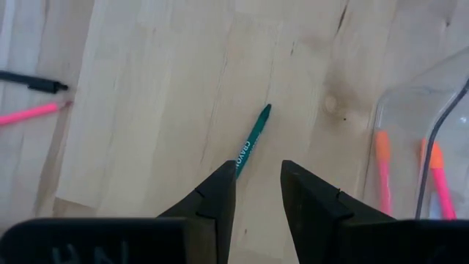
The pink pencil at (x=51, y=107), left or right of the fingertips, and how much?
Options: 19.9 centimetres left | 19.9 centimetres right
19.9 centimetres left
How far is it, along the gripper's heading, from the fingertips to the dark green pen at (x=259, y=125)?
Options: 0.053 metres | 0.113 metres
0.113 metres
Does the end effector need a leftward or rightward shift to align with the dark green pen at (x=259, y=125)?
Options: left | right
right
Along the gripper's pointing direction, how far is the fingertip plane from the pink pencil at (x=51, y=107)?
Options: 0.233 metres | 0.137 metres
0.137 metres
